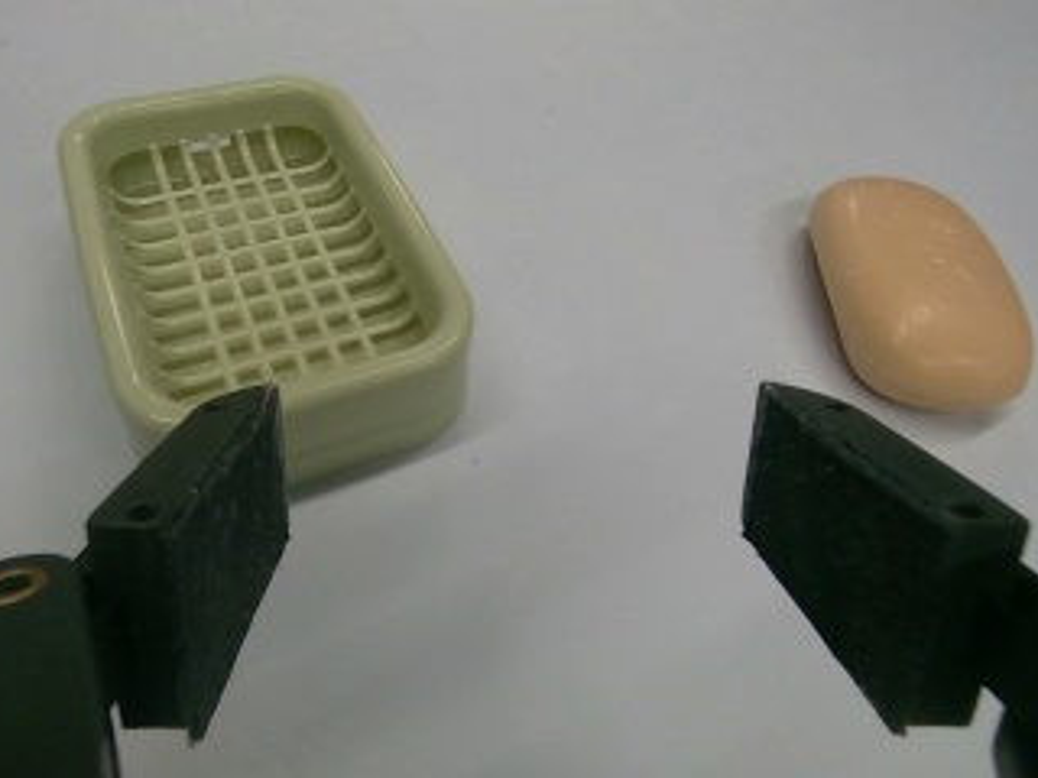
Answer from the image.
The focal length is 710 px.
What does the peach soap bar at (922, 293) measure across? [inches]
about 2.3 in
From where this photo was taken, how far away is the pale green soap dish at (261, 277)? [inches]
about 7.5 in
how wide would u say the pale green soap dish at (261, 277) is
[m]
about 0.083 m
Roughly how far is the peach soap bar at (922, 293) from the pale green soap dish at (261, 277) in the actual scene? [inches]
about 7.5 in
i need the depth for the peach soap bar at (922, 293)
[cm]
about 20.3 cm
